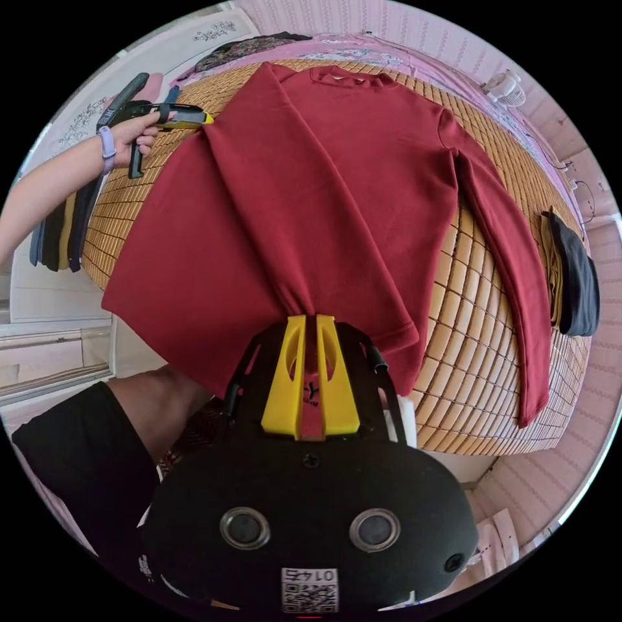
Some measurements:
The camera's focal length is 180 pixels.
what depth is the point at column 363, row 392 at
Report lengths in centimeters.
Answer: roughly 7.0 centimeters
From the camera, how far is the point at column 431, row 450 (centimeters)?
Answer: roughly 18.9 centimeters
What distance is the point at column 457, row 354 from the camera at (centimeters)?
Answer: roughly 18.2 centimeters
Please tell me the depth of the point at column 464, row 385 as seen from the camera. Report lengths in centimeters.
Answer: roughly 18.1 centimeters
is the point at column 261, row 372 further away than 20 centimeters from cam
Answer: no
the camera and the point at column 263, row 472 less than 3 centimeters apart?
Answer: no
